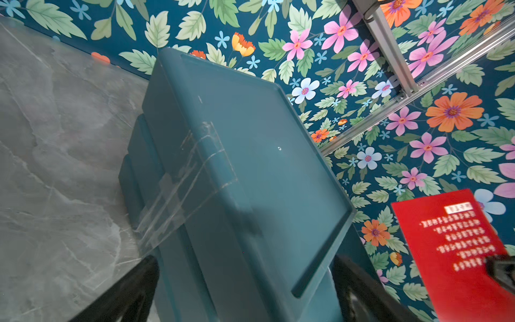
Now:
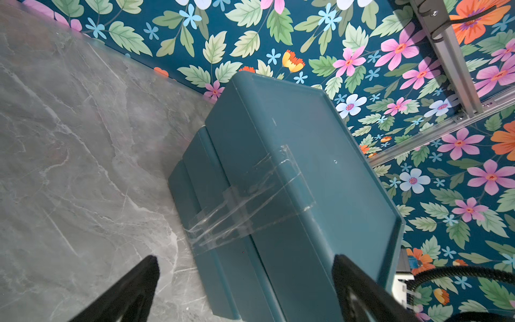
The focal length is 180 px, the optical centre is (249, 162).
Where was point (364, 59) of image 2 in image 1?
[310, 42]
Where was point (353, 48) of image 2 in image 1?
[299, 30]
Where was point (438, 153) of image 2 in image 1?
[386, 131]
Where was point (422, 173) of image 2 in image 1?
[375, 150]
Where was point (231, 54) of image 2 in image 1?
[177, 37]
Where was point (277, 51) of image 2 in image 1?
[225, 34]
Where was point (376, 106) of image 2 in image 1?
[329, 89]
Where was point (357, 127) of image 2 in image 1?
[314, 112]
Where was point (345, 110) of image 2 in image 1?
[301, 95]
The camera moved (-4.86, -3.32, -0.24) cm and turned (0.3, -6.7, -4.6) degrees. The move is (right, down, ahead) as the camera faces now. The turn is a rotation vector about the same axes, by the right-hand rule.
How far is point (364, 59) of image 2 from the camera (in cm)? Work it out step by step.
In image 1: (310, 42)
Lens distortion: small, but non-square pixels can throw off triangulation
Estimated depth ≈ 43.8 cm
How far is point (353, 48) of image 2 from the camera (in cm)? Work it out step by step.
In image 1: (299, 30)
Lens distortion: small, but non-square pixels can throw off triangulation
Estimated depth ≈ 41.5 cm
